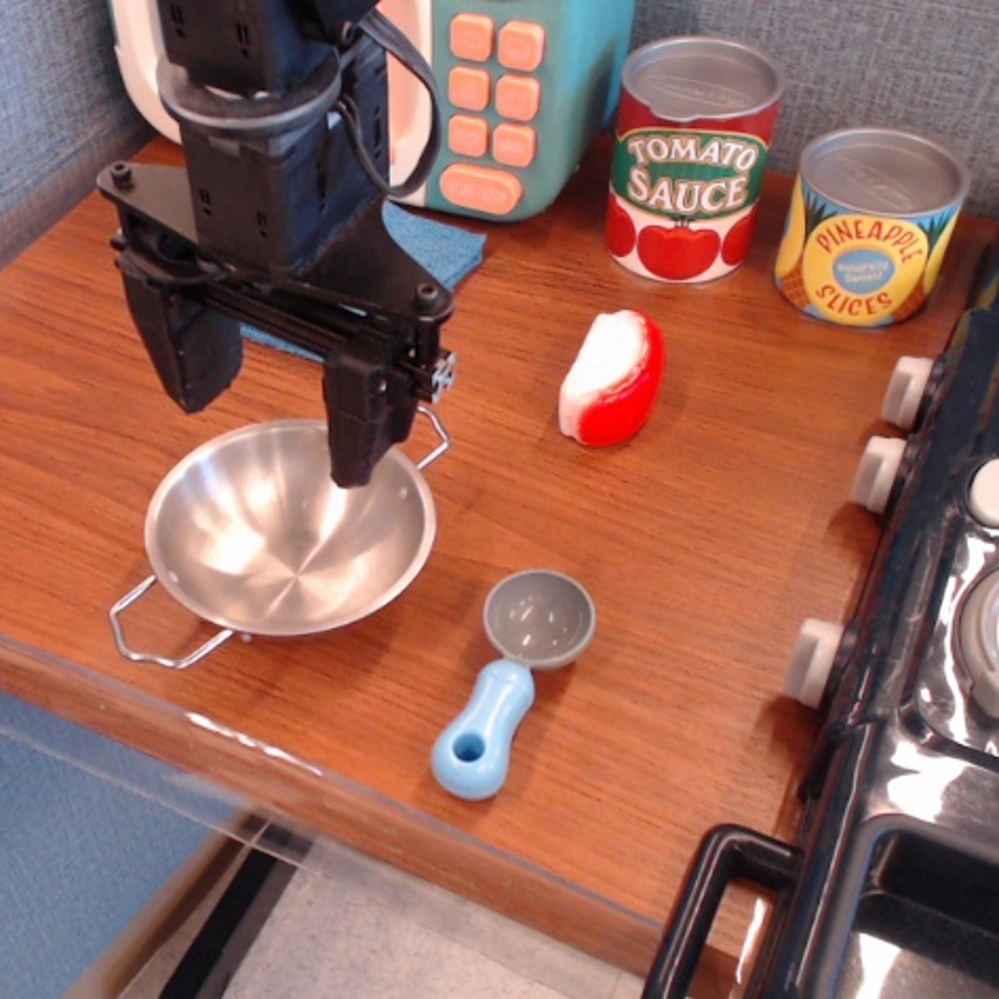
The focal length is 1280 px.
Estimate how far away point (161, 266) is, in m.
0.328
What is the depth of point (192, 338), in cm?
34.7
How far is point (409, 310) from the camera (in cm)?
29.0
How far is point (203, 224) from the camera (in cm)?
30.2
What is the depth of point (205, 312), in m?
0.349
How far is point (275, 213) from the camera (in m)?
0.286
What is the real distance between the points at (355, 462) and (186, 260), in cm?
6.8
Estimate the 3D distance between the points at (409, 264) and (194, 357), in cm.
7.9
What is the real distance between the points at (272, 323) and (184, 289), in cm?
2.8
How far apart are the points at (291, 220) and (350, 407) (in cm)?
4.8
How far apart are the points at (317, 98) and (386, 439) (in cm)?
10.4
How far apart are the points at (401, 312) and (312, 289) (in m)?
0.023
